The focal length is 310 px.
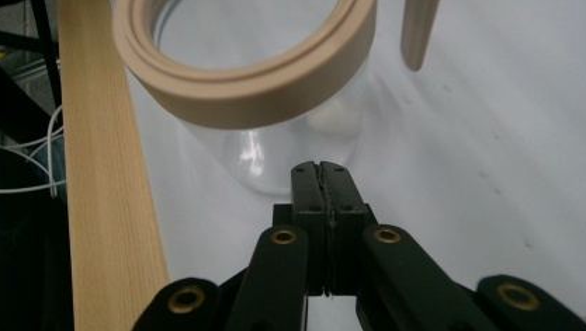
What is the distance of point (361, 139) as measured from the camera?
16.6cm

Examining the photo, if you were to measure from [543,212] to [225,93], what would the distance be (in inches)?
5.96

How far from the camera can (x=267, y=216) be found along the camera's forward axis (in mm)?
157

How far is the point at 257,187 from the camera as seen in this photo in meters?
0.162

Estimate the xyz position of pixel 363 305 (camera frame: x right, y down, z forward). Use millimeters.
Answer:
(17, 33, 72)

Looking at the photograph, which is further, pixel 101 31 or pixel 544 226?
pixel 101 31

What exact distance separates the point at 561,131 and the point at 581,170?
0.070 feet

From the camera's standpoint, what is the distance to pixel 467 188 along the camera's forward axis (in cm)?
14.8

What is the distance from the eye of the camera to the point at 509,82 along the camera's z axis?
166mm

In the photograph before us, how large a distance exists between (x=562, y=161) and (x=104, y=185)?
0.827 ft

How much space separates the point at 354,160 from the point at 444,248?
60mm

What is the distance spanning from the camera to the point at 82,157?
0.200 metres

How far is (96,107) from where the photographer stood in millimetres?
215

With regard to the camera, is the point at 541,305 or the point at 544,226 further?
the point at 544,226

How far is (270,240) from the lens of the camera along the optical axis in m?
0.069

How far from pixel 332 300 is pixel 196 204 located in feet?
0.283

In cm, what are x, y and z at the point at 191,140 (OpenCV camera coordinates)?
(-6.0, -1.5, 18.2)

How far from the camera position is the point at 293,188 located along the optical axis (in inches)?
3.52

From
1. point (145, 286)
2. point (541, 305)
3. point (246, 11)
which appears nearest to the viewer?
point (541, 305)

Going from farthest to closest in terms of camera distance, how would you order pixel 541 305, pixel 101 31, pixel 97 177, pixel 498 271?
pixel 101 31 > pixel 97 177 > pixel 498 271 > pixel 541 305

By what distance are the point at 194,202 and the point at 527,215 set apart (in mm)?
164

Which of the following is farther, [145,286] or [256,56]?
[256,56]

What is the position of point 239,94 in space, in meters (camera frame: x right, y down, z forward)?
(-0.013, -0.018, 0.076)
